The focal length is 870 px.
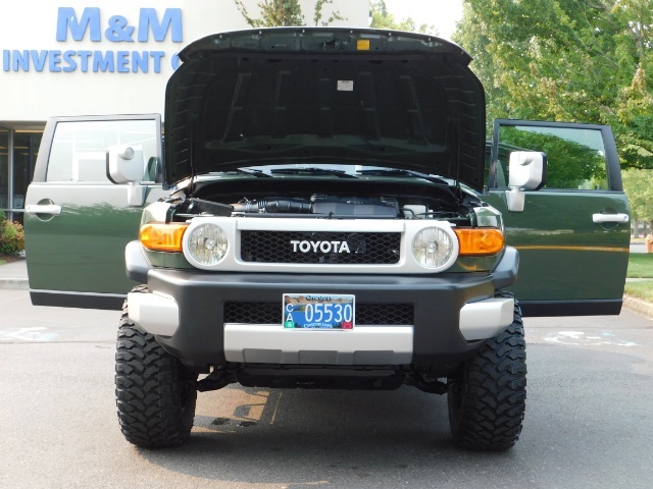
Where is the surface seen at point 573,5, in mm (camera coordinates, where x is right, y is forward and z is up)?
(5656, 19953, 5469)

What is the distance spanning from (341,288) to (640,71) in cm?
1363

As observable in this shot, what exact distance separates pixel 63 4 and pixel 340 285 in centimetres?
1754

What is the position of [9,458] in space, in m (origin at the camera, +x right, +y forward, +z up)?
(-1.53, 4.21, -1.04)

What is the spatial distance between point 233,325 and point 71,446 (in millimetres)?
1297

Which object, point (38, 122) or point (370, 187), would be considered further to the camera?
point (38, 122)

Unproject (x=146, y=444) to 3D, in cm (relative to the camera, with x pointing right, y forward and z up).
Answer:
(-88, 429, -98)

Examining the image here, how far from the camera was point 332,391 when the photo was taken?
5.82m

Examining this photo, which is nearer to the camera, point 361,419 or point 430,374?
point 430,374

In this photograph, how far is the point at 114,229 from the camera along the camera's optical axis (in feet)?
17.7

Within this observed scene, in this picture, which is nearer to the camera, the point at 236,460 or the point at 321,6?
the point at 236,460

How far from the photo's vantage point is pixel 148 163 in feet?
18.9

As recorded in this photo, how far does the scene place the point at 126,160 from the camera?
480cm

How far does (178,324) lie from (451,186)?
1805 millimetres

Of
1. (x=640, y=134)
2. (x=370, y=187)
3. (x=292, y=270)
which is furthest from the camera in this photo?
(x=640, y=134)

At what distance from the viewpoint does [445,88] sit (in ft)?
14.9

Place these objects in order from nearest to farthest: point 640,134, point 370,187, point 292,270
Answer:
1. point 292,270
2. point 370,187
3. point 640,134

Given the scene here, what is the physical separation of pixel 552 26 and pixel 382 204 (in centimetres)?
1659

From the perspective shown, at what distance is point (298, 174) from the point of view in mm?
4914

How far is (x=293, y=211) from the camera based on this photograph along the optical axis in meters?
4.46

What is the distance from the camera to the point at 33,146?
2119 cm

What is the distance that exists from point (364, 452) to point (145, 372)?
1158 mm

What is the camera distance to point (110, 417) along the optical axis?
5047mm
